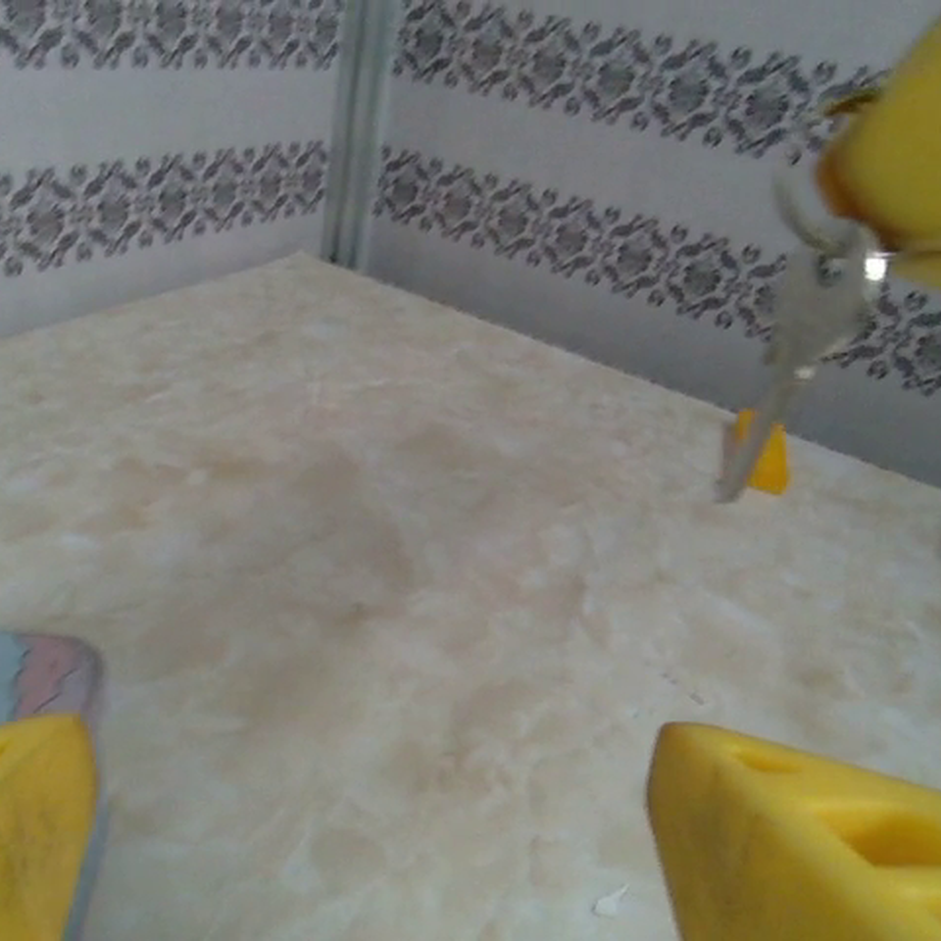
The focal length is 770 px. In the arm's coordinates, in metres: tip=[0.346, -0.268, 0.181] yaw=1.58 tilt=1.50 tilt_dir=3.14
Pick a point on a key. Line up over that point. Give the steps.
Key: at (824, 295)
Where the gripper would land: below the picture
Error right in the picture ≈ 0.048 m
Error up in the picture ≈ 0.029 m
Picture right, in the arm's axes = (cos(yaw), sin(yaw)) = (cos(1.58), sin(1.58)) = (-0.009, 1.000)
Picture up, in the arm's axes = (-sin(yaw), cos(yaw)) = (-1.000, -0.009)
Move = error right * picture right + error up * picture up = 0.048 * (-0.009, 1.000) + 0.029 * (-1.000, -0.009) = (-0.029, 0.048) m
Goal = tip + move = (0.346, -0.268) + (-0.029, 0.048) = (0.317, -0.220) m
Distance to move = sqrt((-0.029)^2 + 0.048^2) = 0.056 m
Lined up before the move (within 0.02 m)? 0.056 >= 0.02, so no
